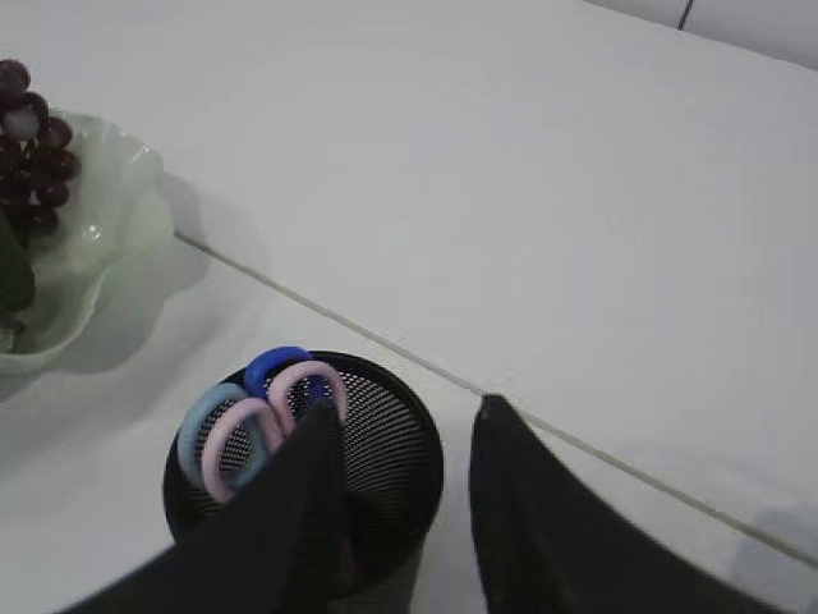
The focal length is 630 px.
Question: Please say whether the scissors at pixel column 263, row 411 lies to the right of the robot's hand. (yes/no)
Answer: No

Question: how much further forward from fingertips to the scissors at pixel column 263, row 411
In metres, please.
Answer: 0.056

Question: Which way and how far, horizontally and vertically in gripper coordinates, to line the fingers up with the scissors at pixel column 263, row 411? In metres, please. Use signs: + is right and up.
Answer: -0.041, -0.039

